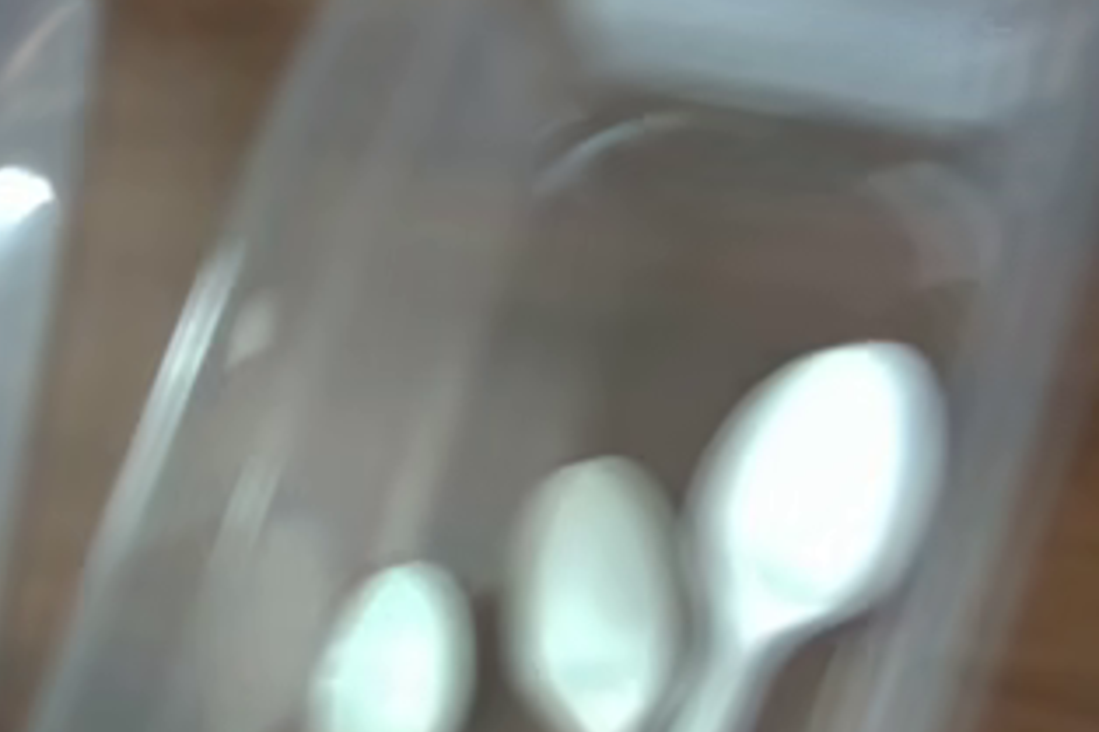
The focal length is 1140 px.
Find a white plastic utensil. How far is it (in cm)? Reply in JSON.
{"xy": [596, 604], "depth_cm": 25.4}
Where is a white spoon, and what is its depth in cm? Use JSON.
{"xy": [393, 681], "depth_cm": 26.6}
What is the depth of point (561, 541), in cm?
26.1
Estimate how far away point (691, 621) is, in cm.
25.6
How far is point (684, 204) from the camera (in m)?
0.278
